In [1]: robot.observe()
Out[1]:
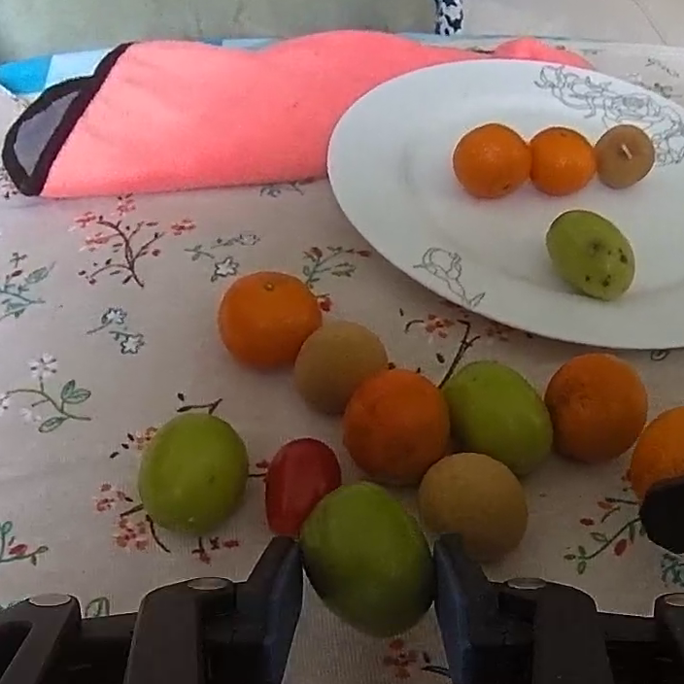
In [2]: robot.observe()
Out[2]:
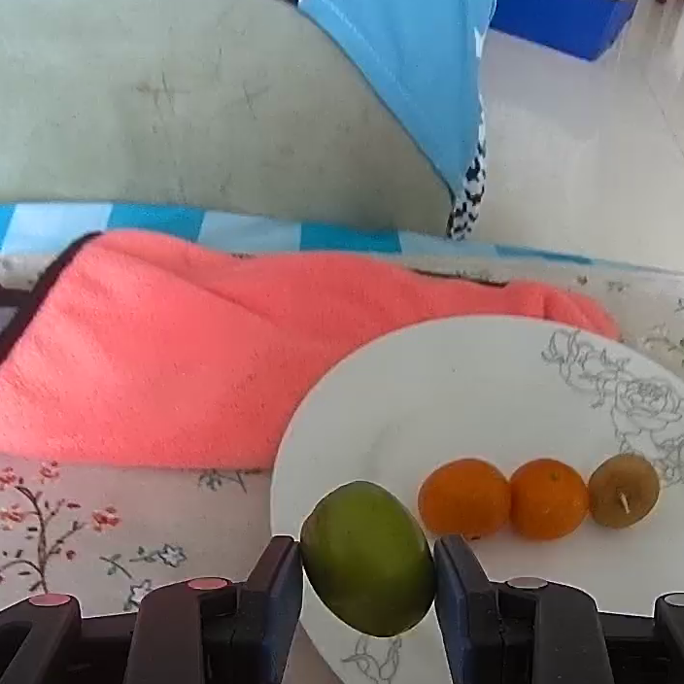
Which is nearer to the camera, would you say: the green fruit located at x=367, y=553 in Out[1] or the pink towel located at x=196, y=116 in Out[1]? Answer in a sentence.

I'd say the green fruit.

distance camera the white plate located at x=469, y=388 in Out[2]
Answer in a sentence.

It's 305 millimetres away.

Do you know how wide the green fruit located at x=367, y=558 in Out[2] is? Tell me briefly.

26 millimetres, roughly.

